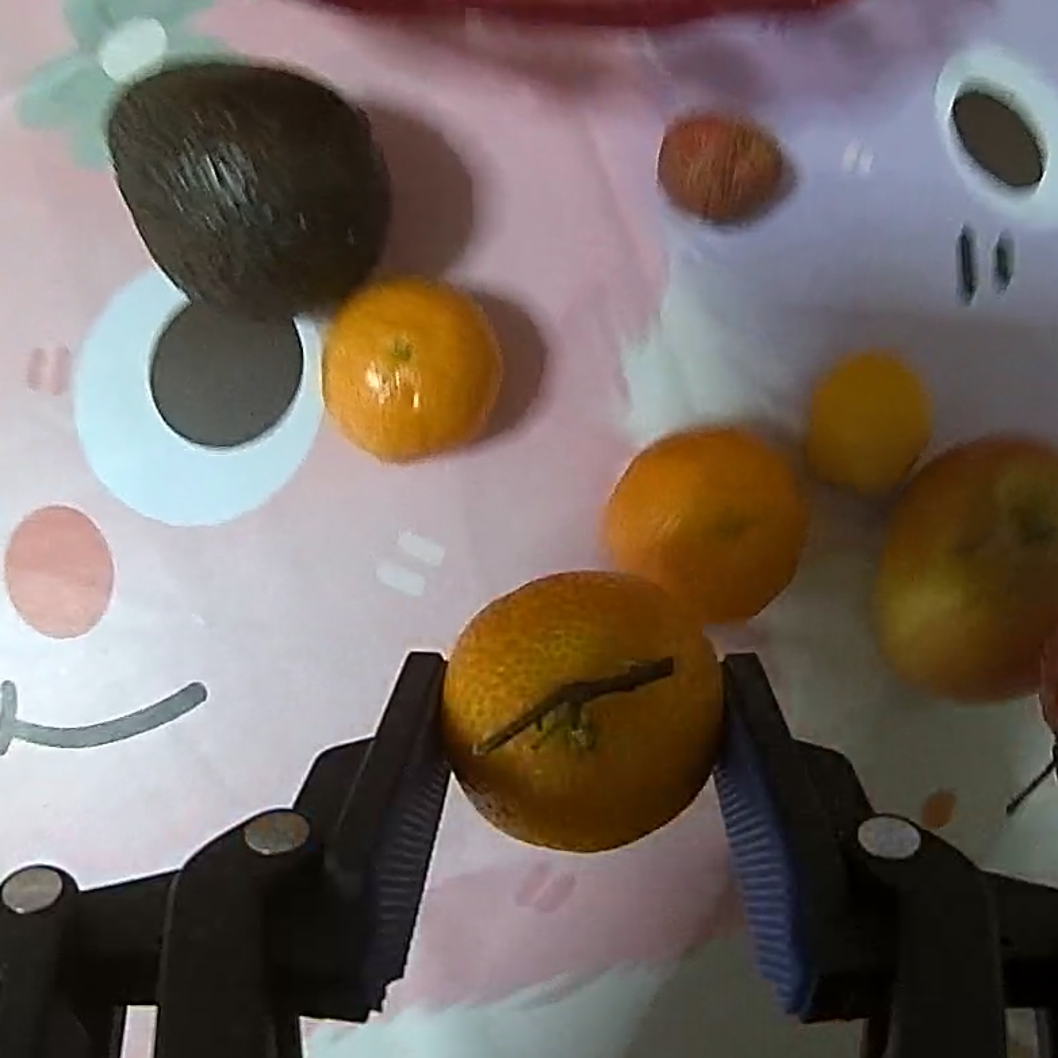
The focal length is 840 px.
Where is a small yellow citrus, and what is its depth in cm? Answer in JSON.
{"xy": [870, 418], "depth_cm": 19.0}
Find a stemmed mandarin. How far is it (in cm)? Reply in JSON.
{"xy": [581, 708], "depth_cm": 9.8}
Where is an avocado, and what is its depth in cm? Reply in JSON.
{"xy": [250, 202], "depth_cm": 15.2}
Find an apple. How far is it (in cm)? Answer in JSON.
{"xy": [995, 579], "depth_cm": 16.4}
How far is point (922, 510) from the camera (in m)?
0.182
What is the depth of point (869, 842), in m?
0.077
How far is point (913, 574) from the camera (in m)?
0.178
